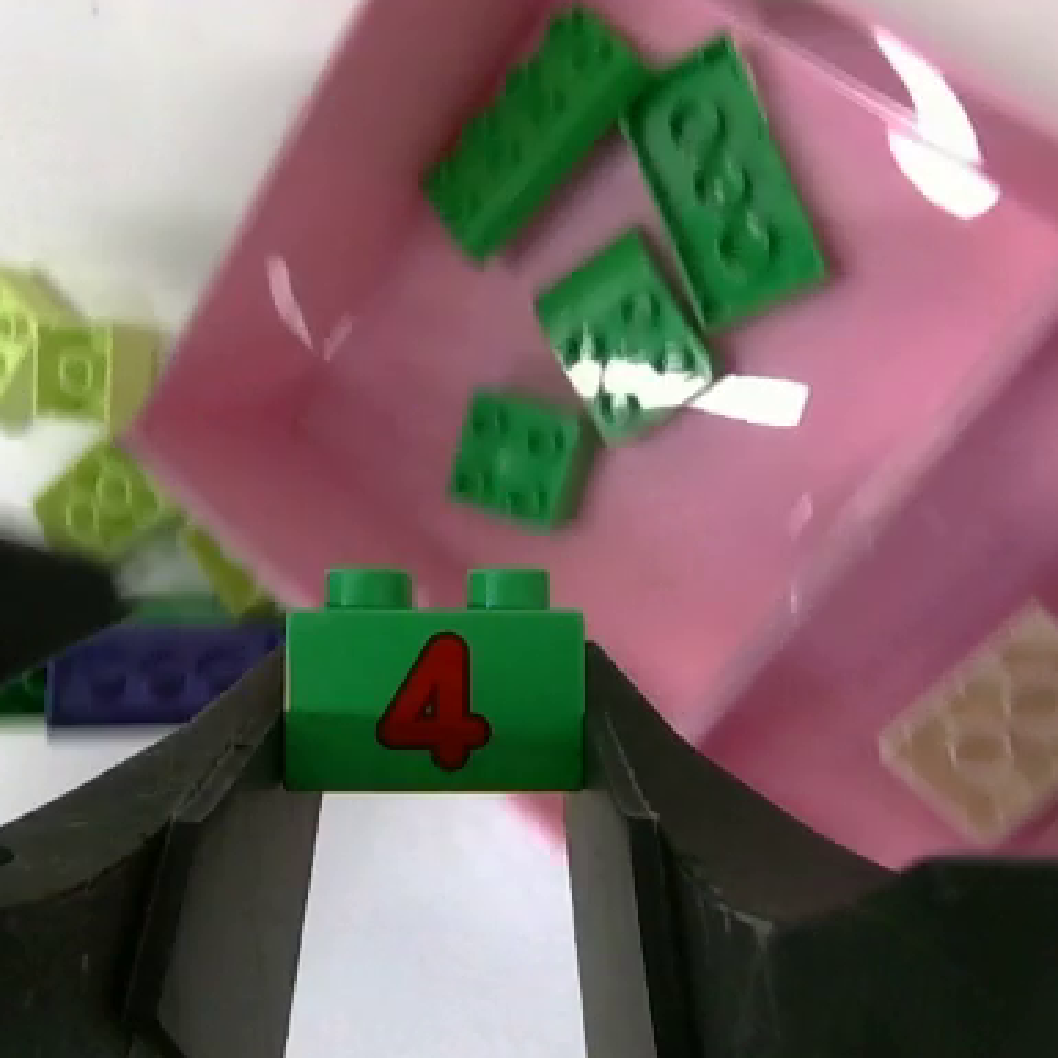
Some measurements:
**Question:** Pushed sideways the long way to the frame's border, which border does the dark blue lego at pixel (141, 674) hit, left or right?
Options: left | right
**Answer:** right

**Question:** Seen from the reverse side of a transparent slide of this photo, which side of the dark blue lego at pixel (141, 674) is the dark green lego at pixel (526, 144) on: left or right?
Options: right | left
**Answer:** left

